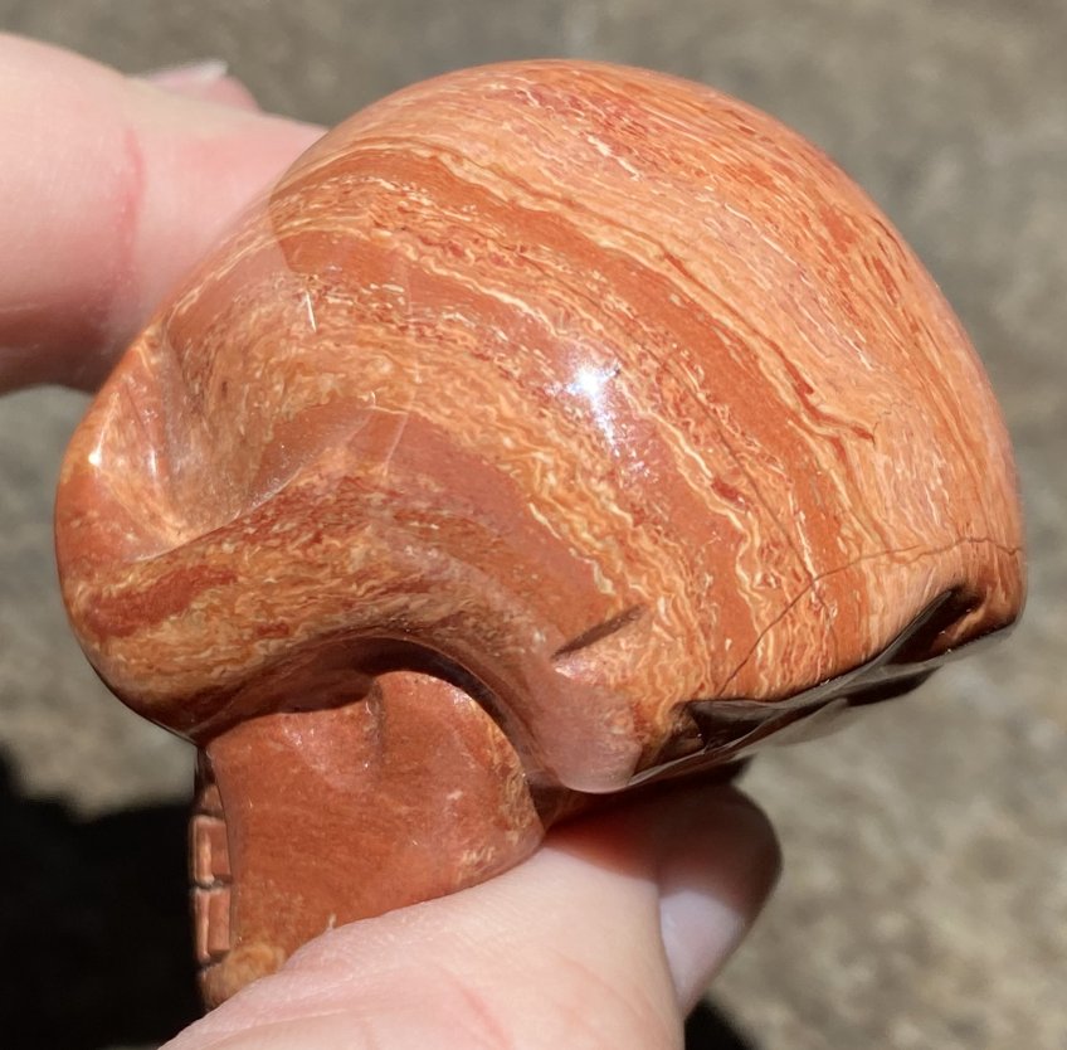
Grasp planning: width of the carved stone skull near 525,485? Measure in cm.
3.8 cm

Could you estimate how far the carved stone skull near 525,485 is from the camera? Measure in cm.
10.3 cm

